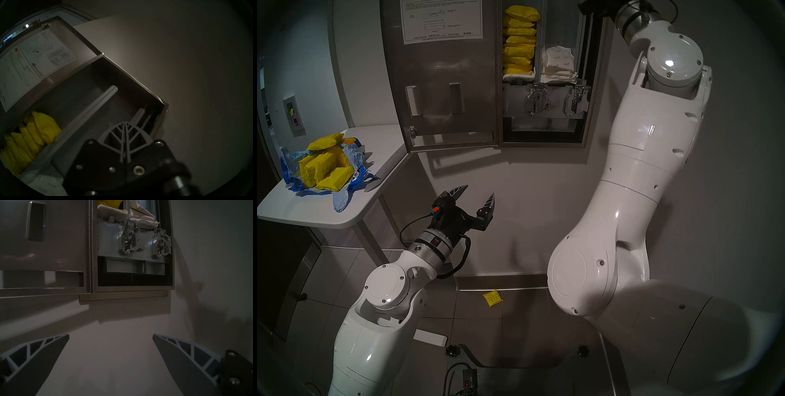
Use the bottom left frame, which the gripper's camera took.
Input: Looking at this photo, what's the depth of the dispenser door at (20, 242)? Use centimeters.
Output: 21 cm
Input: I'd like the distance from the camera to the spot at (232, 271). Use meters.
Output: 0.63 m
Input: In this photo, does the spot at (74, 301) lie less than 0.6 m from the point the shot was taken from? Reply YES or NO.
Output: YES
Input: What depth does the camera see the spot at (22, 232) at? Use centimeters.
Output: 21 cm
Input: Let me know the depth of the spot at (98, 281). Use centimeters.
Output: 31 cm
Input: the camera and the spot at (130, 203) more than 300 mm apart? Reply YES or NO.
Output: YES
